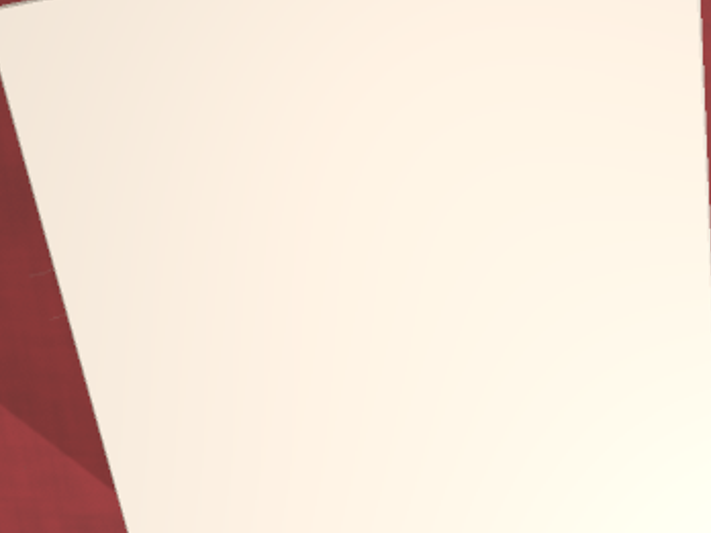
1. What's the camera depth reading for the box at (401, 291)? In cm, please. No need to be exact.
23 centimeters
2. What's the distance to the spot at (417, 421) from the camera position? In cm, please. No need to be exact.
24 centimeters
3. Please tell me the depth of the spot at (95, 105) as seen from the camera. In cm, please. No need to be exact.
22 centimeters
